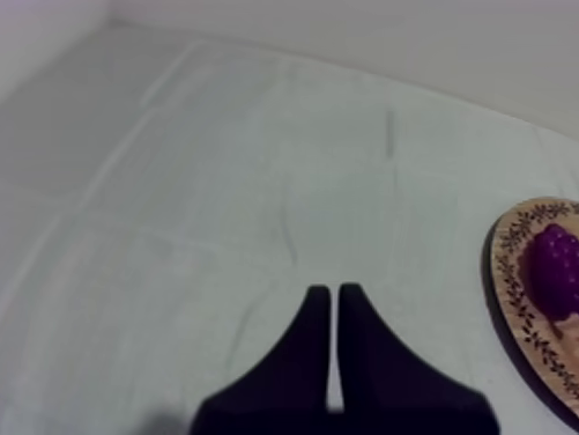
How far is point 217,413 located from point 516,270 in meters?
0.379

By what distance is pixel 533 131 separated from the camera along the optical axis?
60.0 cm

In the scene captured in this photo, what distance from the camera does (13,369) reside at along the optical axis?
263mm

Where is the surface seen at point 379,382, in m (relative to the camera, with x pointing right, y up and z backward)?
(0.016, -0.029, -0.074)

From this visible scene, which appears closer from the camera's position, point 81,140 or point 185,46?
point 81,140

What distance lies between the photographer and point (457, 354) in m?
0.319

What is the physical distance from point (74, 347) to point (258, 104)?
0.347 meters

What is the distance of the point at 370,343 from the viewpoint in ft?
0.299

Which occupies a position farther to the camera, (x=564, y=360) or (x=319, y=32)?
(x=319, y=32)

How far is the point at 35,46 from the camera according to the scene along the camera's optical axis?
1.600ft

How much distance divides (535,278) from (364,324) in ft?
1.055

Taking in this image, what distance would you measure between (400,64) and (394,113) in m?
0.109

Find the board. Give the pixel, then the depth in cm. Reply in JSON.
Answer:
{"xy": [507, 302], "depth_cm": 34.4}

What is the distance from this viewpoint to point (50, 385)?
0.262m

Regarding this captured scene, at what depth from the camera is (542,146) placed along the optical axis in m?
0.574

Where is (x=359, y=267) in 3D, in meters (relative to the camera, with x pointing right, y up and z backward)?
(0.059, -0.042, -0.373)

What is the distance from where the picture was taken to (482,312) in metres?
0.351

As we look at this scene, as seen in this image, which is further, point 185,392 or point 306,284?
point 306,284
